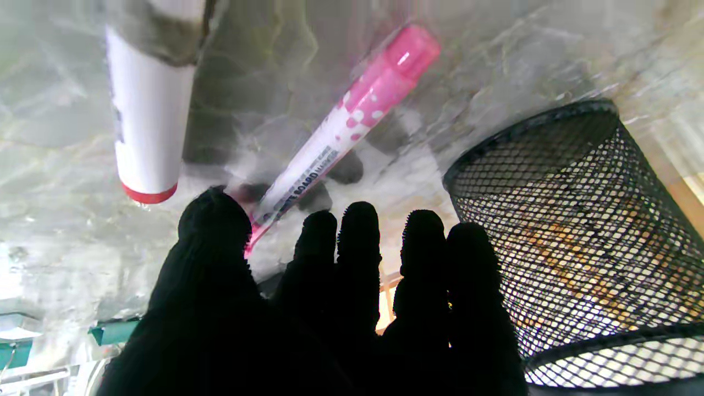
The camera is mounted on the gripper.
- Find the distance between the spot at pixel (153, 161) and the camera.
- Its depth is about 71 mm.
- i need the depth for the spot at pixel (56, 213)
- The camera is 105 mm from the spot at pixel (56, 213).
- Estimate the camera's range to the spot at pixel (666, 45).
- That's 97 mm.
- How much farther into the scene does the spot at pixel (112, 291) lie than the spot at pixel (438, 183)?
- Roughly 46 mm farther from the camera.
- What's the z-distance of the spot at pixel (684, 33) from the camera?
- I'd say 93 mm.
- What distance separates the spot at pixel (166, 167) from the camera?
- 75 mm or so.
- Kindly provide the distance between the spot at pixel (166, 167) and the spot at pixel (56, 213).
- I get 66 mm.
